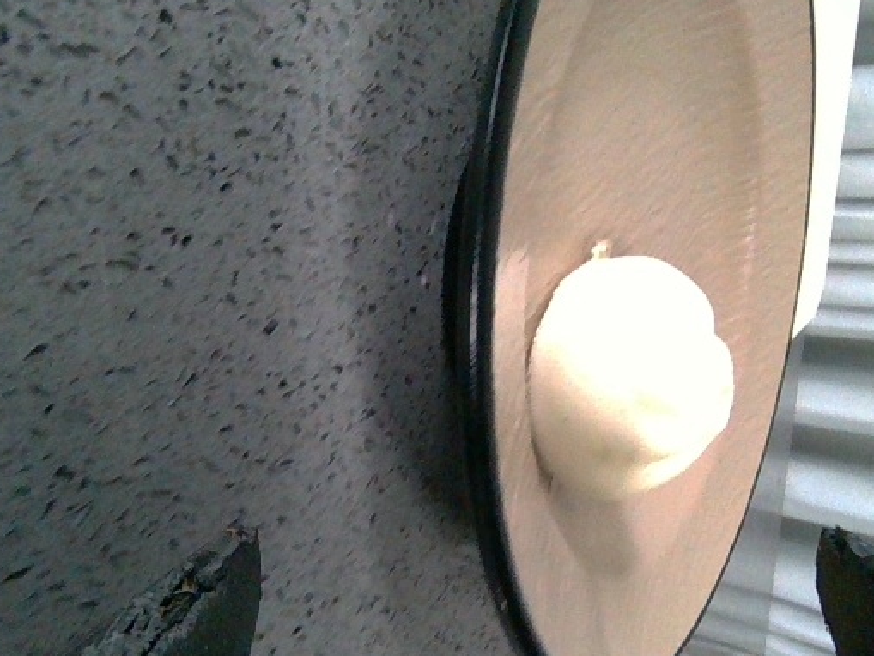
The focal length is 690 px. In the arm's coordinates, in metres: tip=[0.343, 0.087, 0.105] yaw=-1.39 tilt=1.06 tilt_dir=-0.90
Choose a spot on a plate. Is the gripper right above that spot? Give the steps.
Plate: pixel (658, 146)
Where the gripper would land: (500, 543)
Error right in the image ≈ 0.115 m
Error up in the image ≈ 0.085 m
Image right, in the arm's axes = (cos(yaw), sin(yaw)) = (cos(-1.39), sin(-1.39)) = (0.180, -0.984)
Image up, in the arm's axes = (-sin(yaw), cos(yaw)) = (0.984, 0.180)
Move = error right × image right + error up × image up = 0.115 × (0.180, -0.984) + 0.085 × (0.984, 0.180) = (0.104, -0.098) m
Goal = tip + move = (0.343, 0.087) + (0.104, -0.098) = (0.447, -0.011) m
Length of the move = √(0.104² + (-0.098)²) = 0.143 m
Lined up (within 0.02 m)? 0.143 ≥ 0.02, so no
